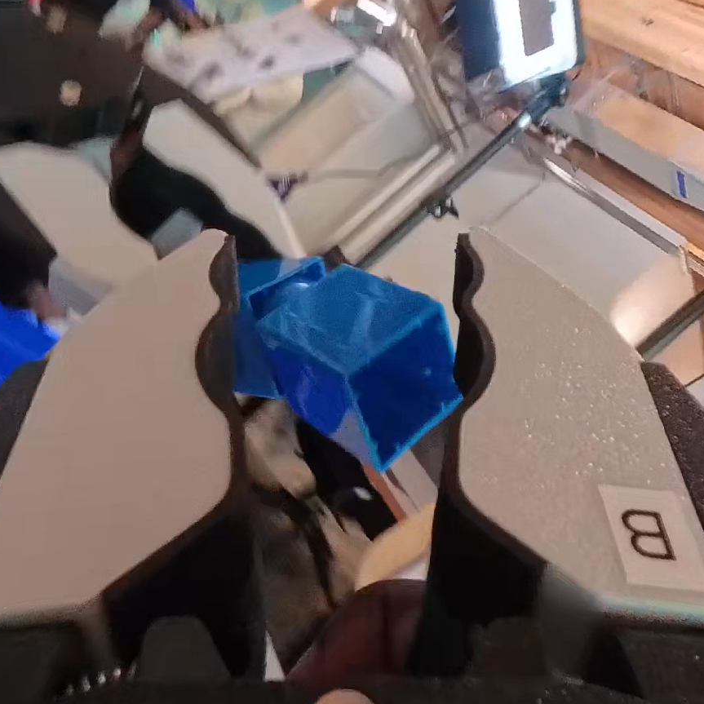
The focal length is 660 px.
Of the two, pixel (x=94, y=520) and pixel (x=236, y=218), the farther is pixel (x=236, y=218).
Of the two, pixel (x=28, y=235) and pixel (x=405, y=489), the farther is pixel (x=405, y=489).
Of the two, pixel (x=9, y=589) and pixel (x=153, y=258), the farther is pixel (x=153, y=258).
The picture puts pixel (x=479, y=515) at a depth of 2.9in.
